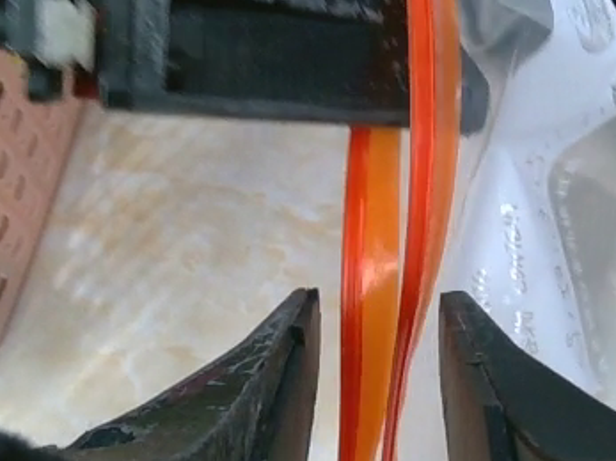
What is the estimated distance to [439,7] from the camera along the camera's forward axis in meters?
0.144

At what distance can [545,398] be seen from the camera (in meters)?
0.086

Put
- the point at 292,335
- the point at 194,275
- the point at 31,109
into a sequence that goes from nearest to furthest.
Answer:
the point at 292,335 → the point at 31,109 → the point at 194,275

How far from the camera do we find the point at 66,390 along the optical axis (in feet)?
1.177

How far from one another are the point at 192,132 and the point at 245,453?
345mm

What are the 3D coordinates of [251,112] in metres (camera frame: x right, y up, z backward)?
(-0.010, 0.022, -0.132)

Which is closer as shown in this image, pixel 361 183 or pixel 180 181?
pixel 361 183

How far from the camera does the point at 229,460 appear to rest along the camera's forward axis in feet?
0.246

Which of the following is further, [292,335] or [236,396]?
[292,335]

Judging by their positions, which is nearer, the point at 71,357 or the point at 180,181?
the point at 71,357

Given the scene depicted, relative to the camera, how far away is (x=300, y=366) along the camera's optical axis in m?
0.134

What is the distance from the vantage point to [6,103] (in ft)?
1.039

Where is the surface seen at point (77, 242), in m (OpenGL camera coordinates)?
(-0.122, -0.006, -0.389)

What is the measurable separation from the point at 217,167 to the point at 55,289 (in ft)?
0.347

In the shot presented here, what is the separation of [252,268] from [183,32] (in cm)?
25.6

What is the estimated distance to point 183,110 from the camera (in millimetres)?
125

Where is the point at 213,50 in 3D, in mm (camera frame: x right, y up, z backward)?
(-17, 34, -132)

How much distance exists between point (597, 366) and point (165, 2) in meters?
0.306

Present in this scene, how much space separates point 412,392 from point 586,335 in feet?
0.318

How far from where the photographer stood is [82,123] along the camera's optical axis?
417 millimetres

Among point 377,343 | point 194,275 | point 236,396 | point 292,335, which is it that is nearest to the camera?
point 236,396

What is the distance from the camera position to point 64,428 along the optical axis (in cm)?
35.2

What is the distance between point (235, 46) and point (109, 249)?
0.894 ft
